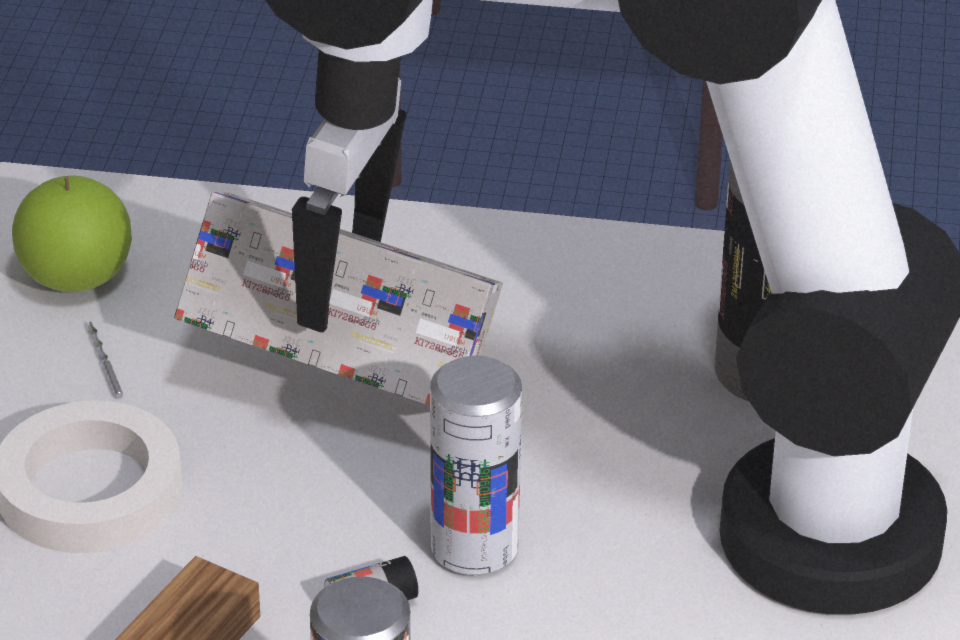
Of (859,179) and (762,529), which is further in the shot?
(762,529)

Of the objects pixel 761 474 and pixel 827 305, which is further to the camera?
pixel 761 474

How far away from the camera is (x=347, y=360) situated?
1.807 meters

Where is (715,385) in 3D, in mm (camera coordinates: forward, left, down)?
(1882, -152, 42)

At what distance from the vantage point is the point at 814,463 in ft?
5.524

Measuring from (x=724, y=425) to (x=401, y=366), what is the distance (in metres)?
0.214

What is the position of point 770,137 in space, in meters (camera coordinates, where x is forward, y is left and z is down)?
(1.560, -0.156, -0.098)

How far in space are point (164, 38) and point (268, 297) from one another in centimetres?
196.4

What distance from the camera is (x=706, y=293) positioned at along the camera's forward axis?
6.418 feet

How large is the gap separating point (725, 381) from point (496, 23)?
1939 millimetres

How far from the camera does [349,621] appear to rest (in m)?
1.523

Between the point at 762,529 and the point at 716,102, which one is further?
the point at 762,529

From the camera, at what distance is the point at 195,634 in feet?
5.458

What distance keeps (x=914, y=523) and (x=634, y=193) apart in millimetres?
1770

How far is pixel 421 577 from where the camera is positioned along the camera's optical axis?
5.712ft

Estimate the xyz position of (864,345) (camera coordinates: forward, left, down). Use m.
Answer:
(1.595, -0.211, 0.014)

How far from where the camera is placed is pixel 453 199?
3.465 meters

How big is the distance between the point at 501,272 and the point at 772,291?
0.365 meters

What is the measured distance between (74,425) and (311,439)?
14.9 cm

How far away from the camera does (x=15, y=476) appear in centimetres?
177.3

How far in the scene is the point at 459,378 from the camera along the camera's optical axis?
1.677 meters
